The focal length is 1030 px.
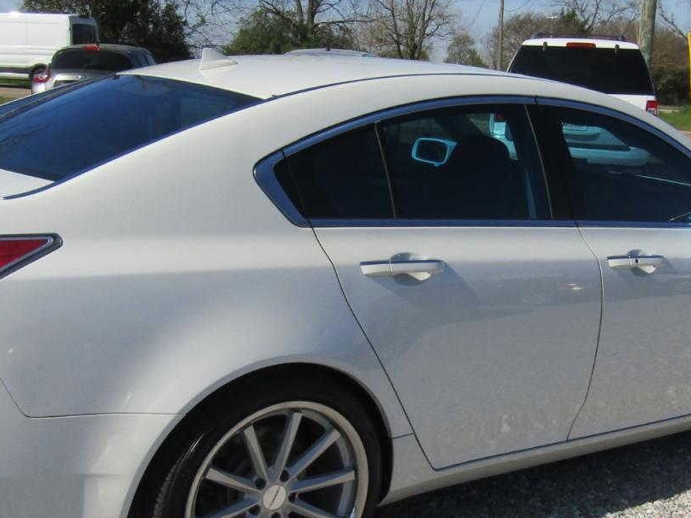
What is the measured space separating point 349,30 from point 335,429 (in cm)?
4471

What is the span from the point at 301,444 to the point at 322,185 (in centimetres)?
75

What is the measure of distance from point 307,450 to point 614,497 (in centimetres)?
152

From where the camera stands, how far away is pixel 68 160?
9.32 ft

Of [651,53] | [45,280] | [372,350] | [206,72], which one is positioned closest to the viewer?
[45,280]

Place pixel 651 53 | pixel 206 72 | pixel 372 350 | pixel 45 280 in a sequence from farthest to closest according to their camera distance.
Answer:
pixel 651 53
pixel 206 72
pixel 372 350
pixel 45 280

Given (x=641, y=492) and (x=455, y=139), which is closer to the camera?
(x=455, y=139)

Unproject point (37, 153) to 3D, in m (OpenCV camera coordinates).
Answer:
(-0.89, -0.30, 2.96)

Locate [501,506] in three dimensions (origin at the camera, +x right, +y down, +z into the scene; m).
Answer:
(0.57, 0.91, 3.73)

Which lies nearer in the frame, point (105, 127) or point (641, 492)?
point (105, 127)

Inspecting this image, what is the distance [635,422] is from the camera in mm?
3689

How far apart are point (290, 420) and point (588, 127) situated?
5.12ft

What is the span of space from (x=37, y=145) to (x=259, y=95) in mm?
671

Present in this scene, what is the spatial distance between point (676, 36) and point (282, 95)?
5944 cm

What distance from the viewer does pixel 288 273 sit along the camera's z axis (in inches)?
108

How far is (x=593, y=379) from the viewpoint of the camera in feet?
11.4

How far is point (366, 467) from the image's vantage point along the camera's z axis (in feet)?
9.79

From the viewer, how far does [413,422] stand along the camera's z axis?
304 cm

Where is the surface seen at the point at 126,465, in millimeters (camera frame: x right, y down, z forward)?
(-545, 516, 2540)

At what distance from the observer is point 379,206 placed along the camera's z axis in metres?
3.05

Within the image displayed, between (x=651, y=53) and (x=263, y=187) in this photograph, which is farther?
(x=651, y=53)

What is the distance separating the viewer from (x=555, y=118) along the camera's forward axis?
11.6 feet

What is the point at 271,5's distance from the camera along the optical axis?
128 feet
